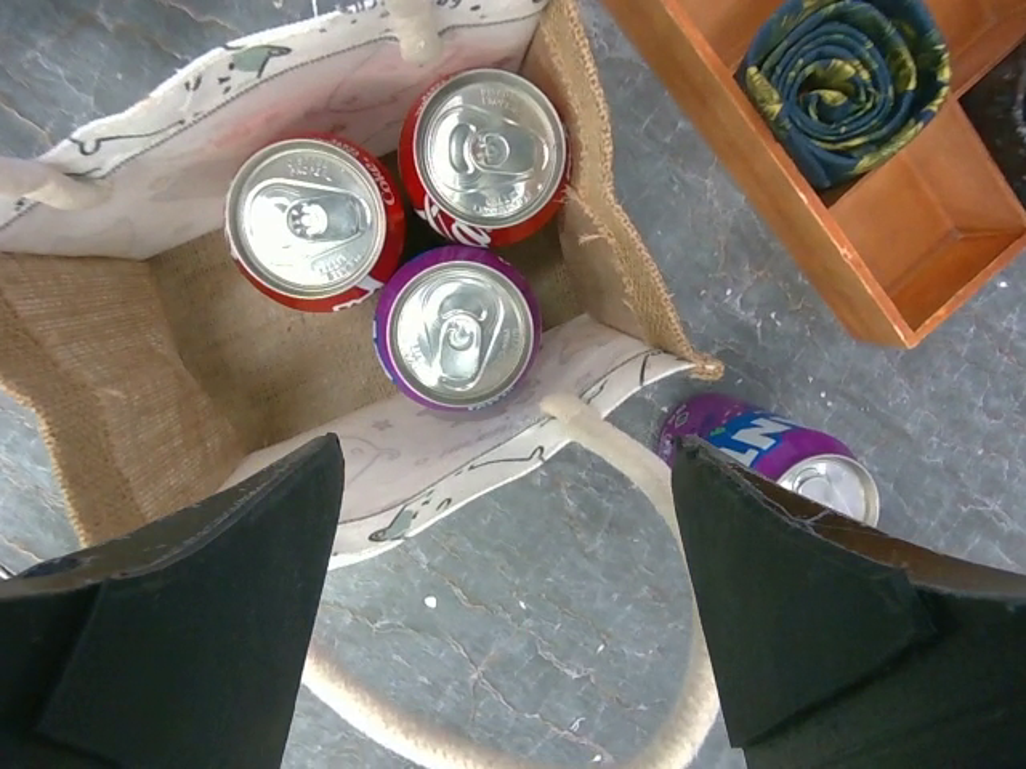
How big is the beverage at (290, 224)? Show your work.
Actual span ≈ 6.1 cm
Edge pixels: (226, 224), (404, 224)
Span in pixels = 404 - 226 = 178 px
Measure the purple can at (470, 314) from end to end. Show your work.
Actual span ≈ 6.1 cm
Edge pixels: (398, 387), (515, 270)
Span in pixels = √((515 - 398)² + (387 - 270)²) = 165 px
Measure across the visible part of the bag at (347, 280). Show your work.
Actual span ≈ 18.6 cm
Edge pixels: (31, 408), (611, 174)
Span in pixels = √((611 - 31)² + (408 - 174)²) = 625 px
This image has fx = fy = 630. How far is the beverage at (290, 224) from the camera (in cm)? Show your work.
Depth = focal length × actual span / span in pixels = 630 × 6.1 / 178 = 21.6 cm
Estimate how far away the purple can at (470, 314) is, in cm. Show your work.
Depth = focal length × actual span / span in pixels = 630 × 6.1 / 165 = 23.3 cm
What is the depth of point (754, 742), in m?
0.101
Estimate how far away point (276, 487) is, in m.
0.109
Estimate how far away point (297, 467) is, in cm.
12.1
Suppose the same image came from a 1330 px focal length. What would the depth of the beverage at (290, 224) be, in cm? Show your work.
Depth = focal length × actual span / span in pixels = 1330 × 6.1 / 178 = 45.6 cm
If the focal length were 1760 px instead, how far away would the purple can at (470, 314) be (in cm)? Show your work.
Depth = focal length × actual span / span in pixels = 1760 × 6.1 / 165 = 65.1 cm
